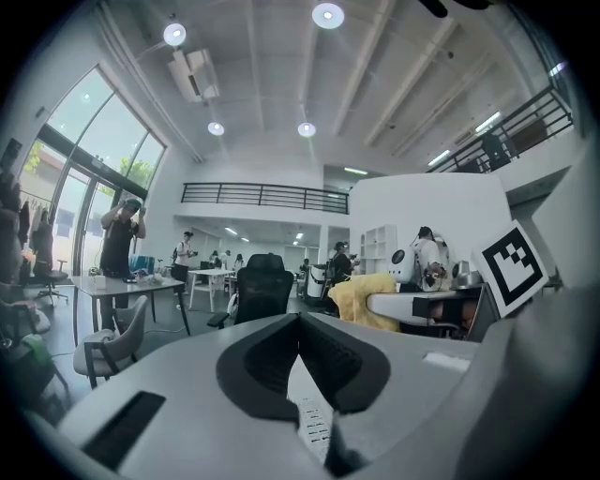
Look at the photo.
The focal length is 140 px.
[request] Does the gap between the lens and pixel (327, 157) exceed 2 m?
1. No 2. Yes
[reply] 2.
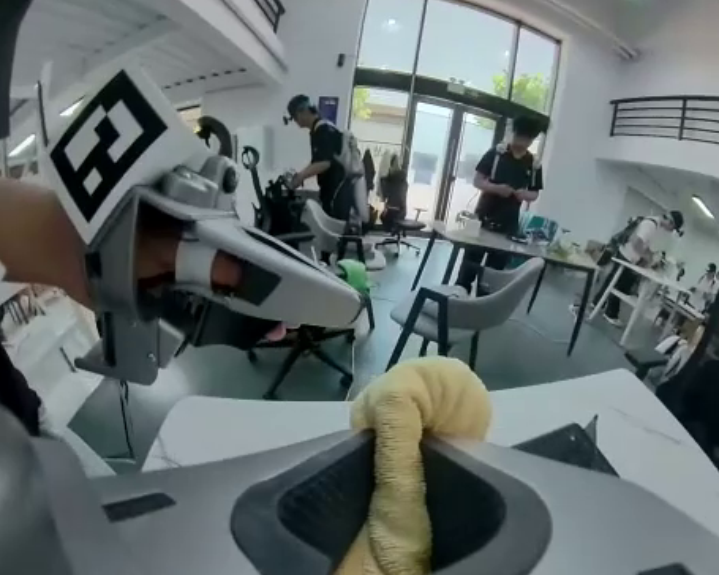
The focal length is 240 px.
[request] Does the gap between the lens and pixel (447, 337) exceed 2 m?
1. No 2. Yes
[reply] 1.
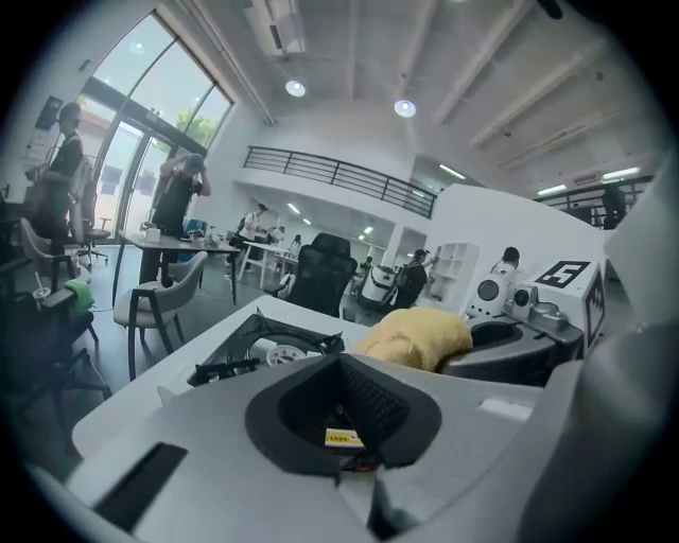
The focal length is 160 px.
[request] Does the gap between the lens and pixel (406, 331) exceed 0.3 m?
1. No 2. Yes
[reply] 1.
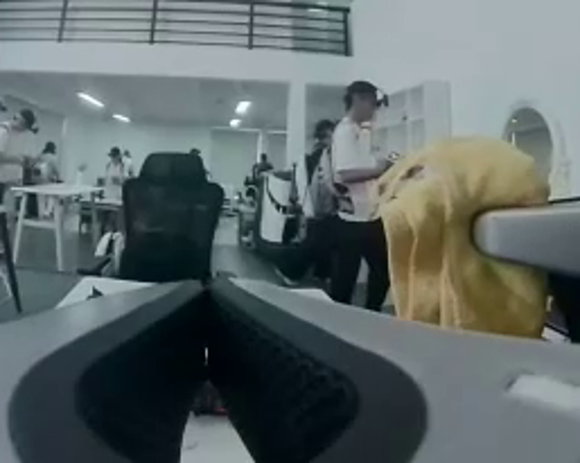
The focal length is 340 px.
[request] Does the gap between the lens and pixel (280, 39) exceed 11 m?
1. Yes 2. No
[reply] 2.
